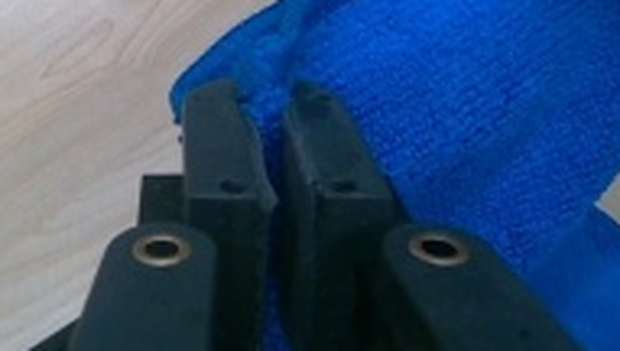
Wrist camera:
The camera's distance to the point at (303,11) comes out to 4.0 in.
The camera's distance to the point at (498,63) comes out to 4.5 in.
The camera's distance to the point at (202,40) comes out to 10.5 in.
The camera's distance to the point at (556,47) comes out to 4.7 in.
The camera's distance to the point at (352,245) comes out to 3.1 in.
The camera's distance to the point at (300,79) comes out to 3.9 in.
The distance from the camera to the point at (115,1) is 10.6 in.
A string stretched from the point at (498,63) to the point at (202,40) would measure 6.7 in.
